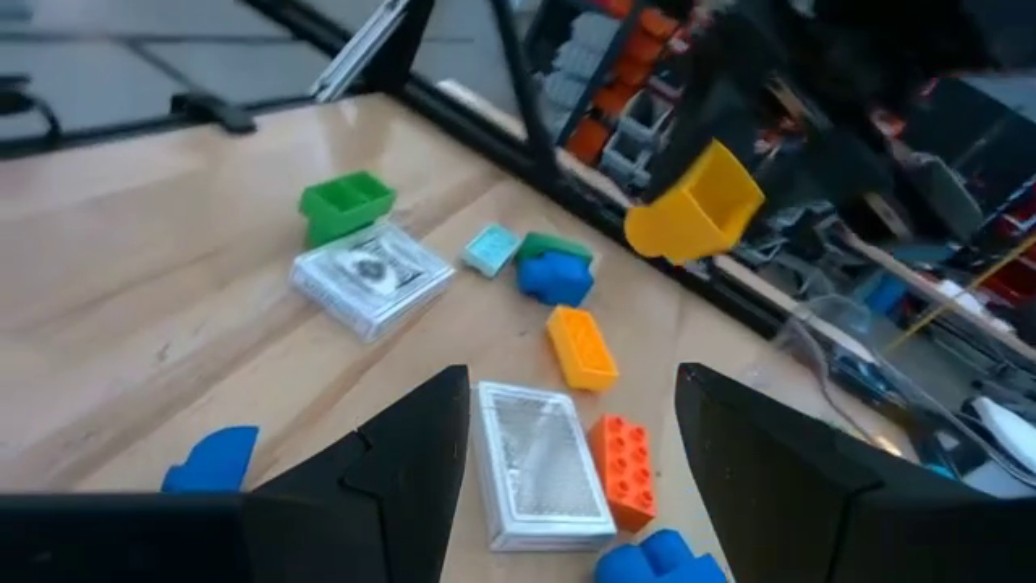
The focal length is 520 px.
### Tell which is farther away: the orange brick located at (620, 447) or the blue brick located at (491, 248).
the blue brick

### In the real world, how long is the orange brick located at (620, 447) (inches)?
2.6 inches

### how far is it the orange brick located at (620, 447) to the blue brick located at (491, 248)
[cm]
20.1 centimeters

